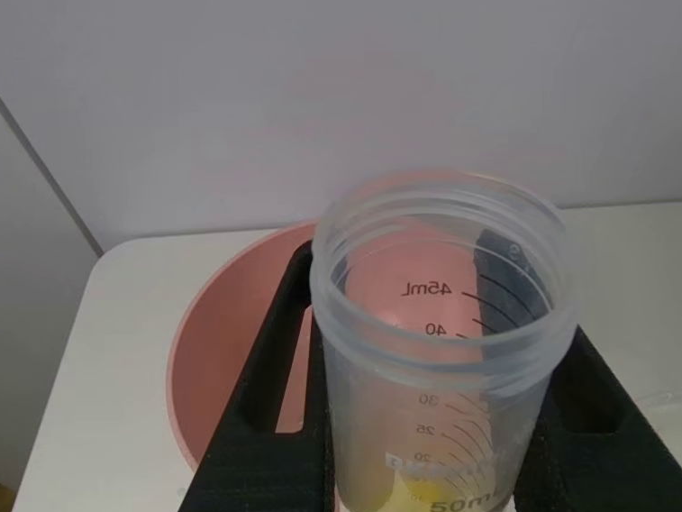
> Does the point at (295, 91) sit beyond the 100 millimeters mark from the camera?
Yes
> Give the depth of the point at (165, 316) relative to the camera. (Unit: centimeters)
About 35.8 centimeters
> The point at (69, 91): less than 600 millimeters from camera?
Yes
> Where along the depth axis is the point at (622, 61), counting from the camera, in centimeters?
About 29.1 centimeters
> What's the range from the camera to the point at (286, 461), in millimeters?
About 73 millimeters
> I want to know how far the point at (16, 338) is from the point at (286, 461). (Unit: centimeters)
About 51.1 centimeters
